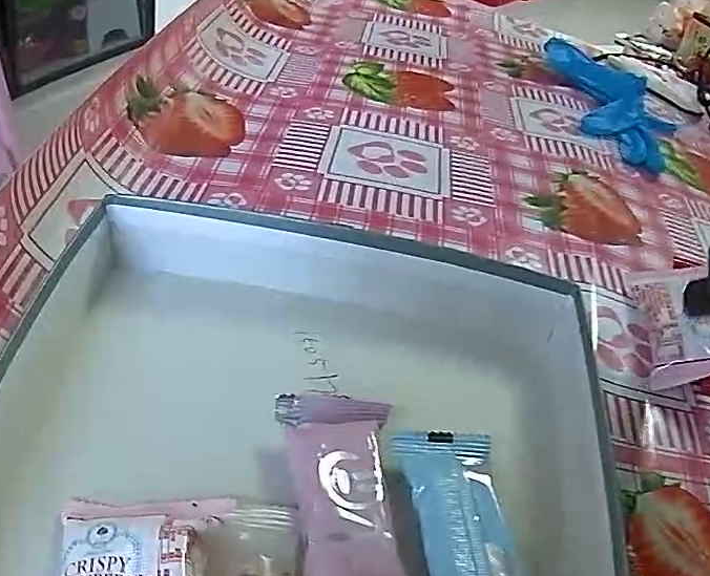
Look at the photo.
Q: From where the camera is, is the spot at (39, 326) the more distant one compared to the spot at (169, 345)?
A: no
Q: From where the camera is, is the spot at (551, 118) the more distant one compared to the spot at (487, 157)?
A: yes
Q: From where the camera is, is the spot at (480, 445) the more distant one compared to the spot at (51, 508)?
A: yes
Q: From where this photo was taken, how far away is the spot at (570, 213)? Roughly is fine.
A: ~38 cm
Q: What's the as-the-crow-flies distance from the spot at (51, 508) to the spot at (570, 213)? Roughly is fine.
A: ~32 cm
